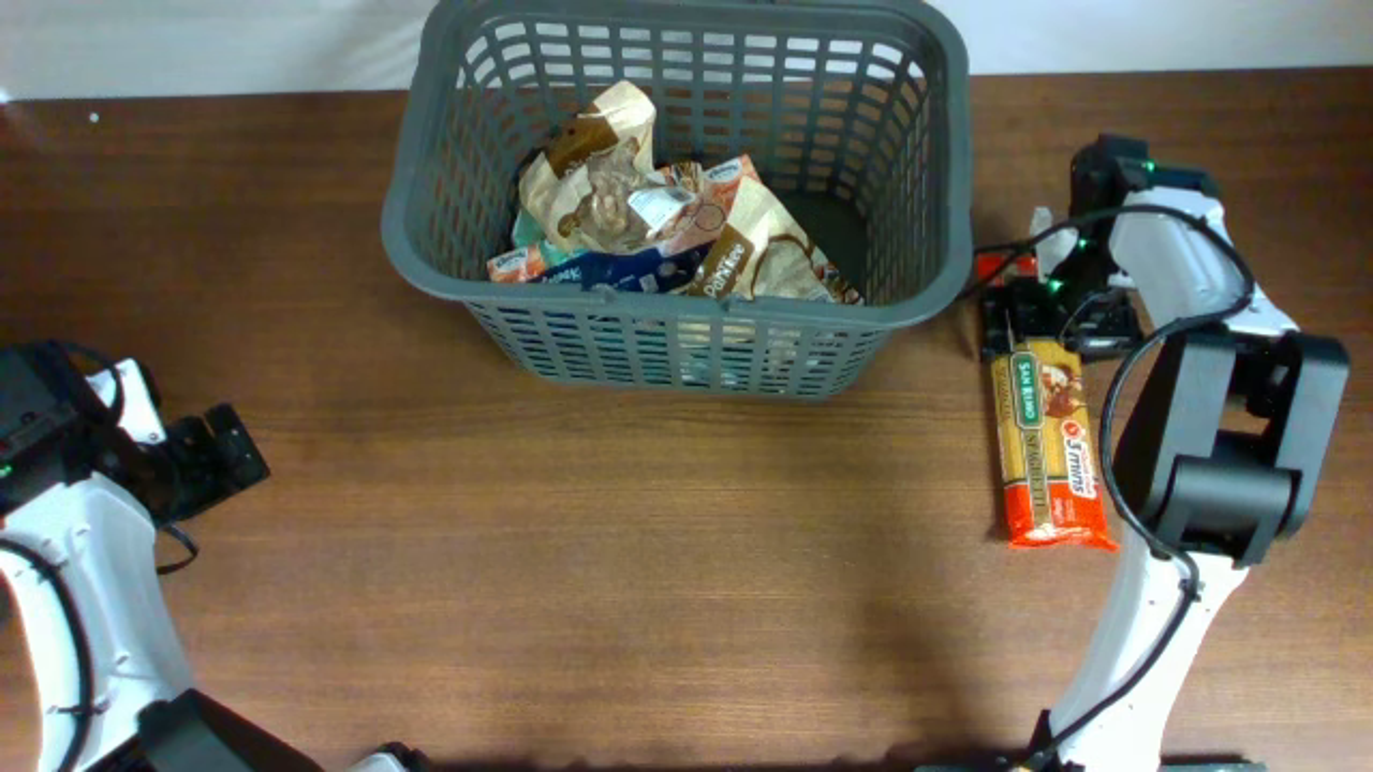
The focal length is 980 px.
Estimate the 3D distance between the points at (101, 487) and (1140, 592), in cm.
60.1
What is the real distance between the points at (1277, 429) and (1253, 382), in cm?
3.5
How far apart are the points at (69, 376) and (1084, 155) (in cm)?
78.4
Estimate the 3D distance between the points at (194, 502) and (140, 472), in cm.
14.9
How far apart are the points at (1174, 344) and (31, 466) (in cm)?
63.9
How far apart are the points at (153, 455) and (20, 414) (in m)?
0.09
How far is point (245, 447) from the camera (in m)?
0.74
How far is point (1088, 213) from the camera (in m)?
0.74
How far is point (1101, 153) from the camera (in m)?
0.81
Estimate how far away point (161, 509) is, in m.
0.67
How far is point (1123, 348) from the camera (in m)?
0.88
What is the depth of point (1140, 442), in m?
0.59
